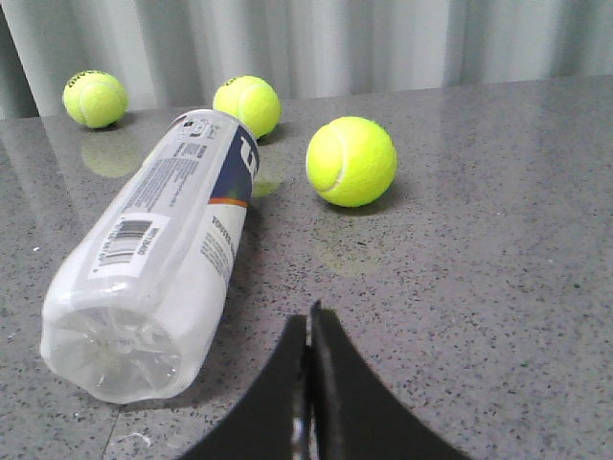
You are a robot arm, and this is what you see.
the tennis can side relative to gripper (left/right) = left
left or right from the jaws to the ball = right
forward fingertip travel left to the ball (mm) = 218
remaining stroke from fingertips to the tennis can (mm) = 89
